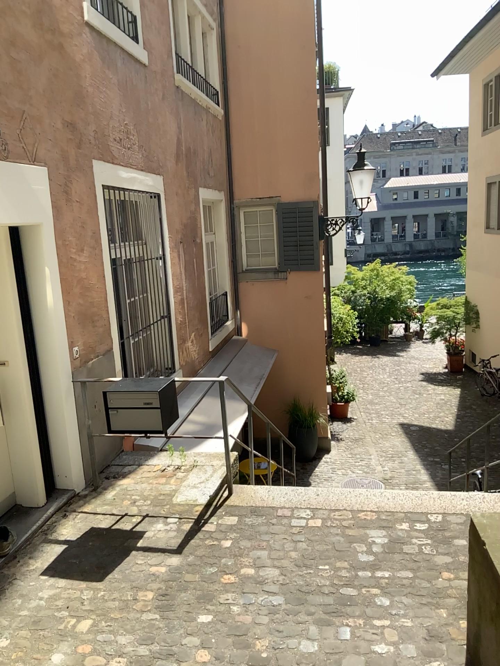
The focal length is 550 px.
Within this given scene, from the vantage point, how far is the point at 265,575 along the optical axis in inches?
123

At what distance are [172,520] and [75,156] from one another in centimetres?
284

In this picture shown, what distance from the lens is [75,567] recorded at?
330cm

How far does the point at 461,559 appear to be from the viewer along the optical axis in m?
3.18

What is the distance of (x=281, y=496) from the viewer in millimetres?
4043

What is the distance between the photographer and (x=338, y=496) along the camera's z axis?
12.9ft

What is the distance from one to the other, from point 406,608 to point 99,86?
4469 mm

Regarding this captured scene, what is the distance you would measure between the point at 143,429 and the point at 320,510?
4.39ft

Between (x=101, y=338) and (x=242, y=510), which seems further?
(x=101, y=338)

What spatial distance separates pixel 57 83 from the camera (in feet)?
13.4

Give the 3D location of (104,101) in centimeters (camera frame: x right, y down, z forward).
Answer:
(-126, -198, 477)

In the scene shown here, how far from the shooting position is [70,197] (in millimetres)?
4266

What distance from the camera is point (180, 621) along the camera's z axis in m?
2.79

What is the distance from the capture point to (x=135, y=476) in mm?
4457

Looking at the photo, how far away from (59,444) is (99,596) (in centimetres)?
147

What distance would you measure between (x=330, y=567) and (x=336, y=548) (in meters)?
0.19

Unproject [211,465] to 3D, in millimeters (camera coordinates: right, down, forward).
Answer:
(-331, 1115, 4582)

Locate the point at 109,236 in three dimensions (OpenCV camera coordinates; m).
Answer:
(-1.26, -0.84, 4.91)

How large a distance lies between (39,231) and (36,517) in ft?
6.38
